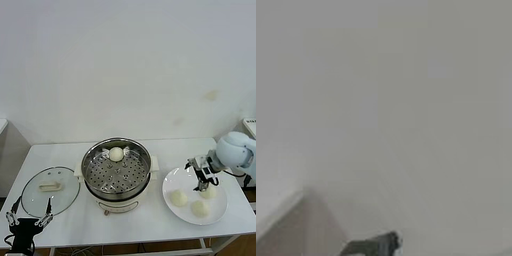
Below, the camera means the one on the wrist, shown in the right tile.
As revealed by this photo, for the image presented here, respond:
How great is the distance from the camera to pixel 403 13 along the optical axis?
0.72m

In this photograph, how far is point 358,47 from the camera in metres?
0.75

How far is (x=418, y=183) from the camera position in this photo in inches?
30.45

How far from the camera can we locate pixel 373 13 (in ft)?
2.41

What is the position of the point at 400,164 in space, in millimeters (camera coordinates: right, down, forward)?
(27, 54, 775)

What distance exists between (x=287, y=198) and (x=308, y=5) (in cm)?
27.6

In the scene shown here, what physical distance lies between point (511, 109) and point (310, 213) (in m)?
0.35

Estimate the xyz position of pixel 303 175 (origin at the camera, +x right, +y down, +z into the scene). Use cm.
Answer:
(-11.7, 7.2, 81.9)

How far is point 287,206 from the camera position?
75.6cm

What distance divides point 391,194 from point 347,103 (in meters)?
0.15

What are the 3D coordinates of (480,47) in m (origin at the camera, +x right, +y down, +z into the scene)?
(0.135, -0.112, 0.705)

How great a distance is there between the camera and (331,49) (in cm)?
76.5

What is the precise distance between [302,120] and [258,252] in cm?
22.8

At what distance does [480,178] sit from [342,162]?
20.8 cm

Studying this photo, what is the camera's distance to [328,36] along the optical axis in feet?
2.50

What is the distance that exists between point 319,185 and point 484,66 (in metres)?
0.31

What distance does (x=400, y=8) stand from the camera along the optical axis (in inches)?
28.49

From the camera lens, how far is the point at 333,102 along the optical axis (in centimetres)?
78.2
